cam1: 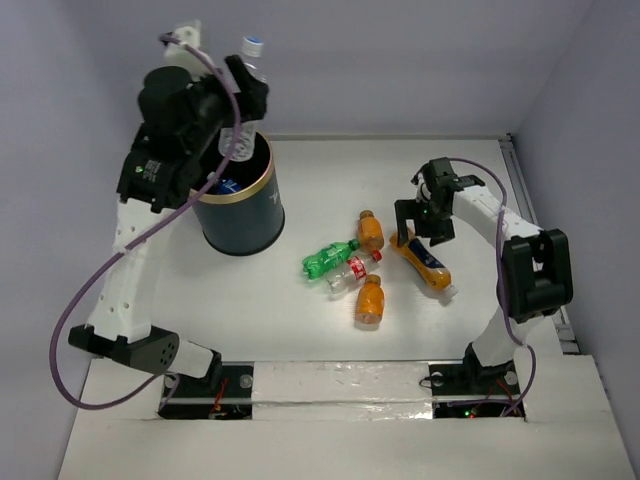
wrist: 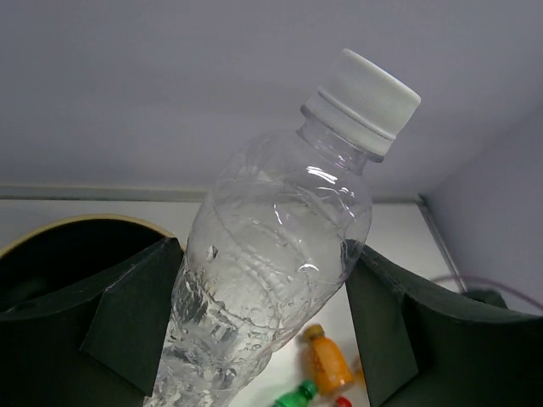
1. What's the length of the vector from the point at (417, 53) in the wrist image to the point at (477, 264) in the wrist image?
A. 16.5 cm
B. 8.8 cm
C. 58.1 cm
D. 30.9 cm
C. 58.1 cm
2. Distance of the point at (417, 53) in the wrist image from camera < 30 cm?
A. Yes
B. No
B. No
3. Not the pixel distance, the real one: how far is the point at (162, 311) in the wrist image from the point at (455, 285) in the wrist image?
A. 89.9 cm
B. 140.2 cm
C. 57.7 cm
A. 89.9 cm
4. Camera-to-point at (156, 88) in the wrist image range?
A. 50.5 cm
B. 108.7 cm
A. 50.5 cm
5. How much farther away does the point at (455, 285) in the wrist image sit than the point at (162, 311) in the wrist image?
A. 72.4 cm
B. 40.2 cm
A. 72.4 cm
